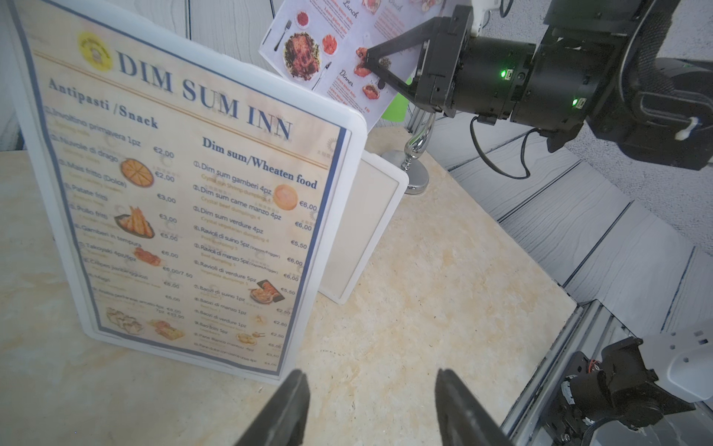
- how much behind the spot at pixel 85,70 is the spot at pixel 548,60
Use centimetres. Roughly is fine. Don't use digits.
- Four centimetres.
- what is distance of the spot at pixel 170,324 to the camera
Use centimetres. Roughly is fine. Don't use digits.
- Twenty-six centimetres.
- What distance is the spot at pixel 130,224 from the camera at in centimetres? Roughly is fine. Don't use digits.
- Twenty centimetres.
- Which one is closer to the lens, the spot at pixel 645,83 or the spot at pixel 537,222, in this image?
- The spot at pixel 645,83.
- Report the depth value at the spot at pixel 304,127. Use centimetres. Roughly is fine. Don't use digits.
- Sixteen centimetres.
